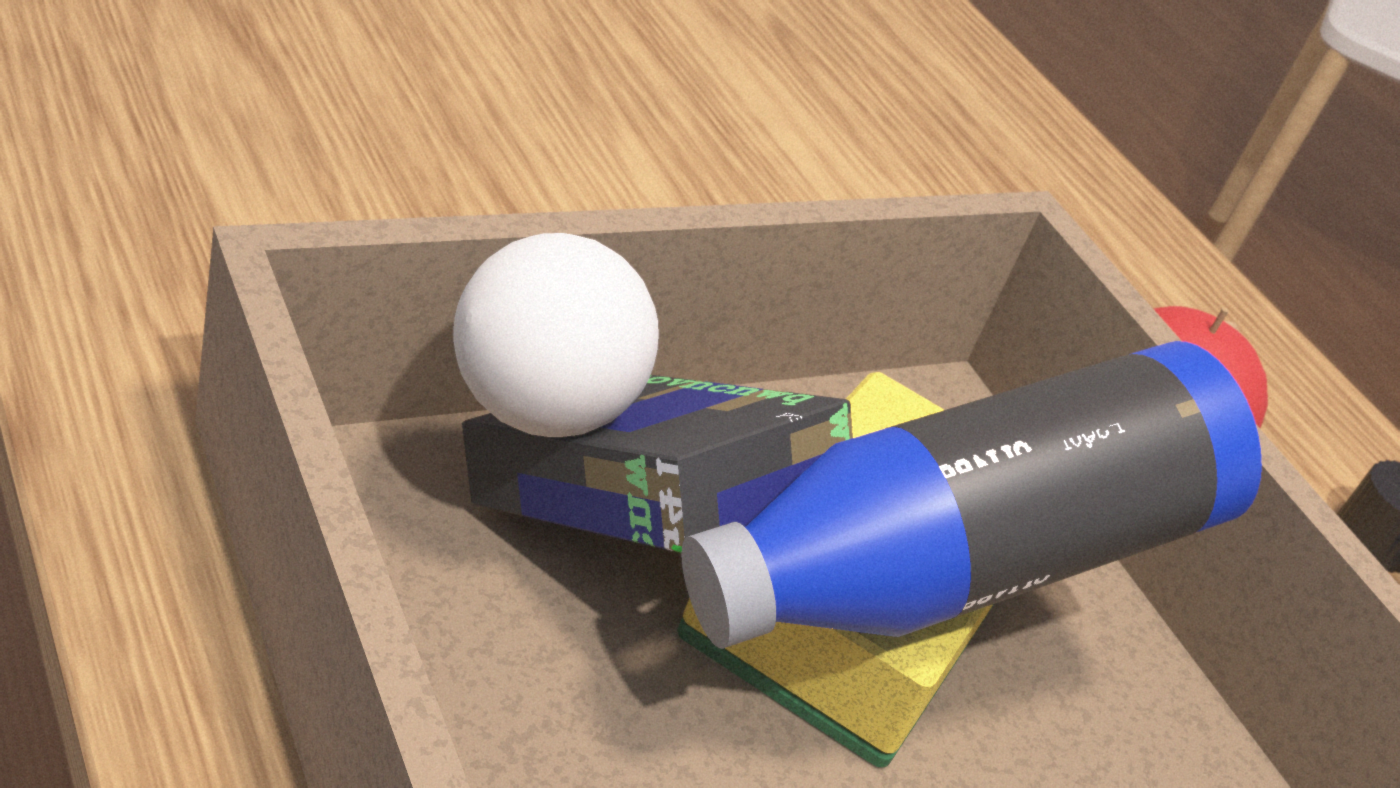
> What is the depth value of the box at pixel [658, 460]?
43.1cm
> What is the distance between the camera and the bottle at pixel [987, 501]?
41.7cm
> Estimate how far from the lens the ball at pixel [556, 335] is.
42.7cm
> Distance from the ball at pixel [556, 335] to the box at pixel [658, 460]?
4.2cm
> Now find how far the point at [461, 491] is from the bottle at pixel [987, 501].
17.3cm
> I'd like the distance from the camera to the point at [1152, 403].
43.9cm
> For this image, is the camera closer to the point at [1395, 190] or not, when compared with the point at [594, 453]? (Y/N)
N
